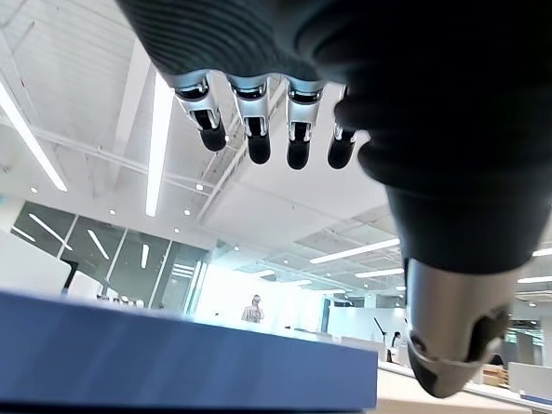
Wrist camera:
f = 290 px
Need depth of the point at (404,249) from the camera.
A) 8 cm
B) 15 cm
A
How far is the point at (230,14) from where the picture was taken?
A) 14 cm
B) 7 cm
B
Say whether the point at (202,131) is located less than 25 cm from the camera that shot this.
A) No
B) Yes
B
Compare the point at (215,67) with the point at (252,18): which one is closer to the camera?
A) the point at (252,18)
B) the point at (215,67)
A
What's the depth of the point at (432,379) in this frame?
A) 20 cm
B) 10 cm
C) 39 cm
B
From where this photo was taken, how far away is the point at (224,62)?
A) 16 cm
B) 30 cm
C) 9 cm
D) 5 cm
C
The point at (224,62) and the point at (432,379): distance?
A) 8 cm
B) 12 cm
B
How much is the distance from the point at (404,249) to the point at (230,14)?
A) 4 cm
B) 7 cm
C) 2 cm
B
